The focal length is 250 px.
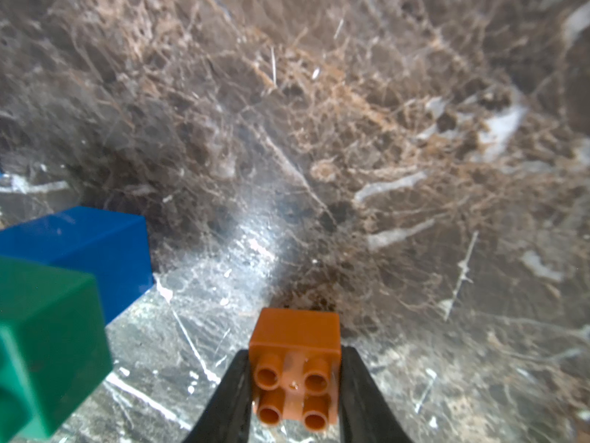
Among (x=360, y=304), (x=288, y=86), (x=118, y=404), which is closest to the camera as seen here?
(x=288, y=86)

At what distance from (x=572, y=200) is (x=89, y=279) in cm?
14.2

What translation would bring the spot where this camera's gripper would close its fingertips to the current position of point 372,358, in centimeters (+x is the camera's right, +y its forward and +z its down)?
(3.2, 1.2, 0.5)

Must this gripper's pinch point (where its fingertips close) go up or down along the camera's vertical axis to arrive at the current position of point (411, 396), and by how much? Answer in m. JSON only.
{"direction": "down", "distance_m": 0.023}

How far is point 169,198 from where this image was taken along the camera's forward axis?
3.89 inches

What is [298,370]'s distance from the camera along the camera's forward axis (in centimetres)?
8.5

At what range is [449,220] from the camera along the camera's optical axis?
0.084 meters

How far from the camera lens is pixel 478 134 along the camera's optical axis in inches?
2.95

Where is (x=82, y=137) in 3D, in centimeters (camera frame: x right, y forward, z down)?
(-8.3, 9.7, -3.1)

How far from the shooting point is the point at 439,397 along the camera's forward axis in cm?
10.8

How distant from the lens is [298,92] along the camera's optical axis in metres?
0.079

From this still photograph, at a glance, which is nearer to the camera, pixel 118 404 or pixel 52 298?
pixel 52 298

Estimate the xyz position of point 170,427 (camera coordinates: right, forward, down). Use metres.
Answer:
(-0.073, 0.146, 0.113)

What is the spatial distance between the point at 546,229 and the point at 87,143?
0.548 ft

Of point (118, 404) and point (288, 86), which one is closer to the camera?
point (288, 86)

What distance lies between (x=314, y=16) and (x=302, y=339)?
9.5 centimetres

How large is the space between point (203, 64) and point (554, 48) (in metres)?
0.102

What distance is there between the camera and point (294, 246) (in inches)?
3.81

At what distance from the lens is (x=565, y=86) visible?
2.68 inches

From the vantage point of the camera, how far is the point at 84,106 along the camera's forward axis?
92 millimetres

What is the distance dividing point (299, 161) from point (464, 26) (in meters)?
0.058

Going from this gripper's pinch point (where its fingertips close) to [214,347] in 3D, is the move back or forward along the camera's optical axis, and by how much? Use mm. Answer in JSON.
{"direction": "forward", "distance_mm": 25}

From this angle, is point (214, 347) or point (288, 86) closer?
point (288, 86)

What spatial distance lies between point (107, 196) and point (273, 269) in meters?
0.074

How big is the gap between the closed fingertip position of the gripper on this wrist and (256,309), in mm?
27

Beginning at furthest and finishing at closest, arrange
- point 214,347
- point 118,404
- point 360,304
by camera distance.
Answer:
point 118,404
point 214,347
point 360,304

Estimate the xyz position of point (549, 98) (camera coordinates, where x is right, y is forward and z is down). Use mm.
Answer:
(72, 69, -33)
